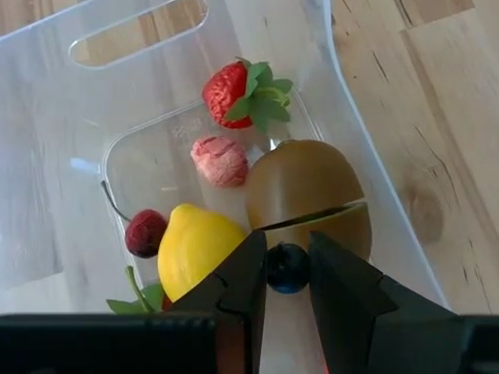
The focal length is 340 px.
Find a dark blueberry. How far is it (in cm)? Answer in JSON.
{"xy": [288, 263], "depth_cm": 9.7}
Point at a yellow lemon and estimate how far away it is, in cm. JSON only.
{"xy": [203, 237], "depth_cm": 13.9}
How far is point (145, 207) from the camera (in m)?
0.183
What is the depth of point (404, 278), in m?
0.168
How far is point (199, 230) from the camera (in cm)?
14.0
